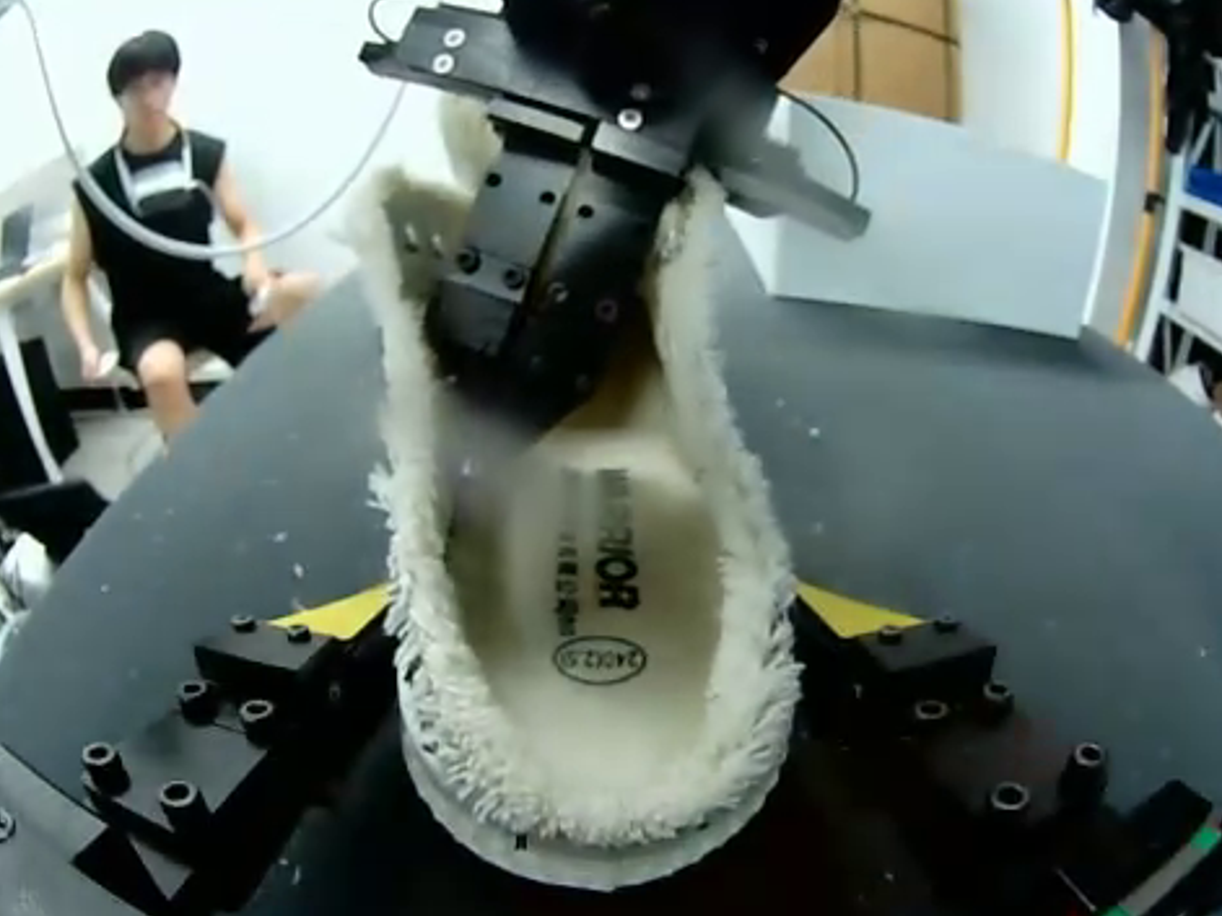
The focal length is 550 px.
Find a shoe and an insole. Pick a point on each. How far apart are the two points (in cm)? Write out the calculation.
Shoe: at (595, 665), depth ≈ 9.4 cm
Insole: at (585, 564), depth ≈ 11.6 cm
Difference in the image plane ≈ 1.4 cm
Depth difference = 11.6 − 9.4 = 2.2 cm
Distance = √(difference in the image plane² + depth difference²) = √(1.4² + 2.2²) = 2.6 cm
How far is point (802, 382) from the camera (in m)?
0.25
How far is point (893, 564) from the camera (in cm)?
14.4
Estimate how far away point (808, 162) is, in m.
0.32
